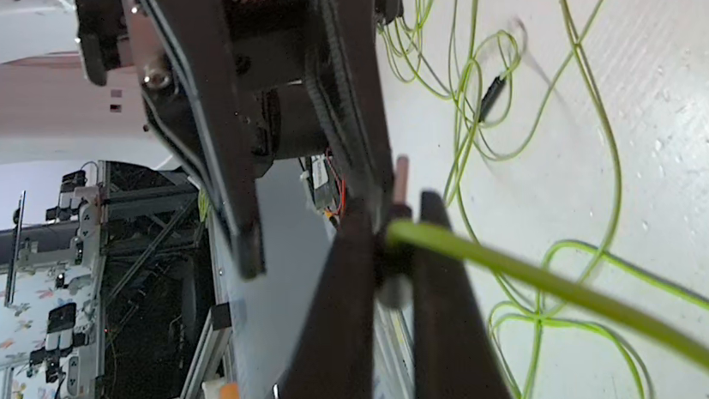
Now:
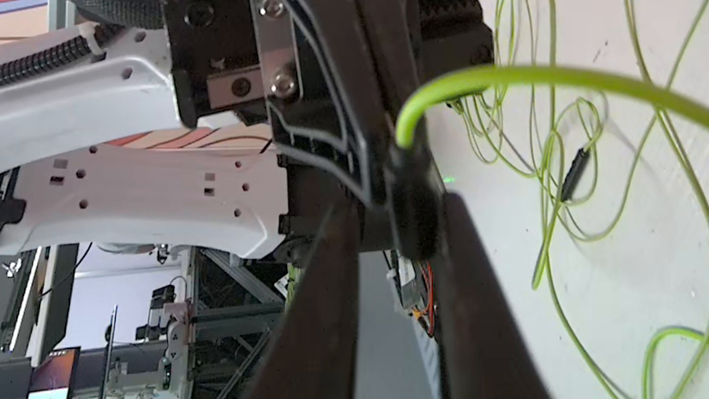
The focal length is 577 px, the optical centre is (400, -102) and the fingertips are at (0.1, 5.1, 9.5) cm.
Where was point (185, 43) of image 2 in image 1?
[92, 4]
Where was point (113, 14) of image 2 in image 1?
out of view
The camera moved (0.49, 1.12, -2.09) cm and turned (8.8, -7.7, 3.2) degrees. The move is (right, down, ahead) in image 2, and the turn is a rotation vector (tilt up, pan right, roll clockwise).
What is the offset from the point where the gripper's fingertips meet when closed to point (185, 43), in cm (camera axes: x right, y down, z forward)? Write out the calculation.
Match in image 1: (92, 4)
Lens distortion: small
With the camera's turn undone = (92, 4) rotated by (-8.8, 7.7, -3.2) degrees = (184, 105)
Parallax in y = 105 - 43 = 62 px
Pixels from centre = 105 - (-102) = 207 px
Depth = (focal length · move down - pixels from centre · move ahead) / parallax = (577 · 1.12 - 207 · (-2.09)) / 62 = (646.24 - (-432.63)) / 62 = 1078.87 / 62 = 17.4 cm
Right of the camera ≈ -6.5 cm
Down from the camera ≈ 4.1 cm
Offset = (right, down, depth) - fingertips = (-6.5, 4.1, 17.4) - (0.1, 5.1, 9.5) = (-6.6, -1.0, 7.9) cm
Would the fingertips close on that exact spot? no
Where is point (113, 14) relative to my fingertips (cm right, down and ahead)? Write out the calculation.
Match in image 1: out of view, so can't triangulate
Depth by eye ≈ 25.0 cm
Right of the camera ≈ -12.4 cm
Down from the camera ≈ 4.7 cm
Offset = (right, down, depth) - fingertips = (-12.4, 4.7, 25.0) - (0.1, 5.1, 9.5) = (-12.5, -0.4, 15.5) cm
Would the fingertips close on that exact spot? no
